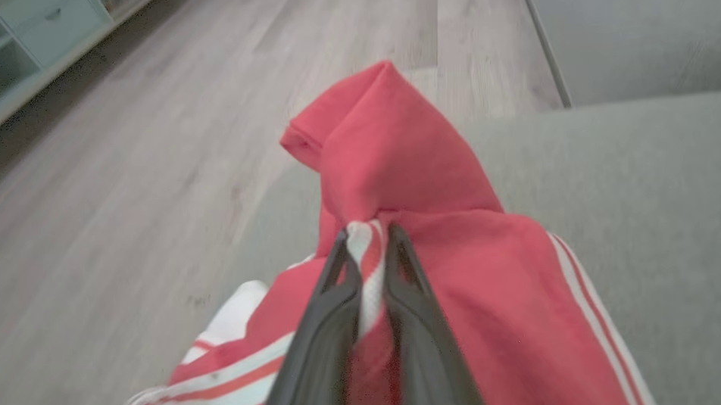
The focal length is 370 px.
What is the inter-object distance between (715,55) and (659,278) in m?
0.356

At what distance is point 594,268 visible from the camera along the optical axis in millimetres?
198

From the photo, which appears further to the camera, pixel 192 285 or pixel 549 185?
pixel 192 285

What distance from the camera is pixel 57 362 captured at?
0.738 metres

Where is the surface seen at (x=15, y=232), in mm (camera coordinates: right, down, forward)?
(-1011, 87, 1071)

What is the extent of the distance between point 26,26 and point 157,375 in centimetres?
148.8

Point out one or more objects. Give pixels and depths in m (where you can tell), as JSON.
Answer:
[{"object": "garment", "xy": [431, 237]}, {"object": "pale wooden floor", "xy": [113, 147], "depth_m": 1.262}]

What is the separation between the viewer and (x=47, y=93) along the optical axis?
5.853ft

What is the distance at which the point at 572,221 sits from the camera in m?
0.222

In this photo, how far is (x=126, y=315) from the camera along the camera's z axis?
777 millimetres

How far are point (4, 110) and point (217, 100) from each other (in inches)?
30.67

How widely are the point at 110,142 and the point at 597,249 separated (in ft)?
4.910

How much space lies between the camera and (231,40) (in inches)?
64.66

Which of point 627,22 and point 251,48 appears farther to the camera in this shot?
point 251,48

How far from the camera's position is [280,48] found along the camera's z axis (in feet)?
4.772

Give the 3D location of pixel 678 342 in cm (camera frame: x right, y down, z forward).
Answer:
(14.8, 6.5, 16.3)

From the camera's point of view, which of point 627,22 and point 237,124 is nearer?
point 627,22

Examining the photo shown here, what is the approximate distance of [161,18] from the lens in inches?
83.92
